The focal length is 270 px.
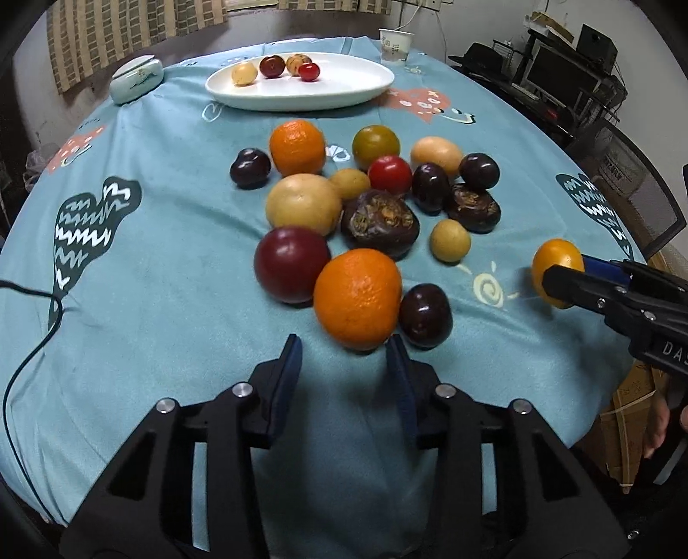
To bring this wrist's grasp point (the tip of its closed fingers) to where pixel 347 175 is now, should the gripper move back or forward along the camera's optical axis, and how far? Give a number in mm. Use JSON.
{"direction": "forward", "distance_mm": 35}

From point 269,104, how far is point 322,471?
0.962ft

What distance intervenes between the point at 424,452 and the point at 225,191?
21.0 cm

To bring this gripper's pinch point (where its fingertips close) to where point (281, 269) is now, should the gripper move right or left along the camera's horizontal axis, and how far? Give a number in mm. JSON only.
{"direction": "left", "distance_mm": 28}

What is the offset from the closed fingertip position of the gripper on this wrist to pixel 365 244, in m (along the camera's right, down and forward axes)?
(0.012, -0.050, 0.013)

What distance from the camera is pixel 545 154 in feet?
0.887

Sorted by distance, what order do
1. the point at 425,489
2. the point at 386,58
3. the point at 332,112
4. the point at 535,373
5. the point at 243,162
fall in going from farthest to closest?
the point at 386,58 > the point at 332,112 > the point at 243,162 > the point at 535,373 > the point at 425,489

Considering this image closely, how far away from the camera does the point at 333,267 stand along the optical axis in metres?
0.110

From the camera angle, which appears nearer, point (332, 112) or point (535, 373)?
point (535, 373)

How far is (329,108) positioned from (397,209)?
0.585 feet

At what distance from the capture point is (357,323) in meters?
0.102

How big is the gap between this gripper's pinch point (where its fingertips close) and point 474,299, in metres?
0.082

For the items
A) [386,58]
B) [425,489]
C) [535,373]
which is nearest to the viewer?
[425,489]

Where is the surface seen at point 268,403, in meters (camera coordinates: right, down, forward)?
(-0.024, 0.041, 0.074)

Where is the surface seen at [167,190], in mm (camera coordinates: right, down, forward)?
(-147, -68, 176)

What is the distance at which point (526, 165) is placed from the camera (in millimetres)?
242

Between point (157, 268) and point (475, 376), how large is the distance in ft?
0.650

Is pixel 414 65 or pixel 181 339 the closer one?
pixel 181 339

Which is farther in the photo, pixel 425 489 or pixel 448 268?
pixel 448 268

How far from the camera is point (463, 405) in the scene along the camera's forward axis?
6.7 centimetres

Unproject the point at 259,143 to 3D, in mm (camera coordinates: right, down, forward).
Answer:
(-79, -121, 217)

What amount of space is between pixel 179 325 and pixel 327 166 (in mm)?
160

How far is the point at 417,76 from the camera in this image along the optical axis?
372 millimetres

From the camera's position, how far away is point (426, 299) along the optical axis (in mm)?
115

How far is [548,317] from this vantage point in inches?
5.50

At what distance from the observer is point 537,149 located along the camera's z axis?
10.74 inches

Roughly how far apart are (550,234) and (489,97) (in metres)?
0.342
